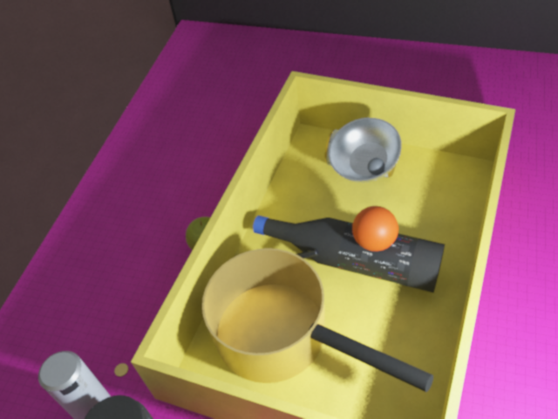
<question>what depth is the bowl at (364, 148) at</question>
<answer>Approximately 1.039 m</answer>
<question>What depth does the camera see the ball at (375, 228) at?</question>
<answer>Approximately 0.842 m</answer>
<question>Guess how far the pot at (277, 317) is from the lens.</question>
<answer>Approximately 0.917 m</answer>
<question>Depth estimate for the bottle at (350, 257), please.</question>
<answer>Approximately 0.908 m</answer>
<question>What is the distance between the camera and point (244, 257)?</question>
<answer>Approximately 0.890 m</answer>
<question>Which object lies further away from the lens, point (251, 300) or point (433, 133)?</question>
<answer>Point (433, 133)</answer>
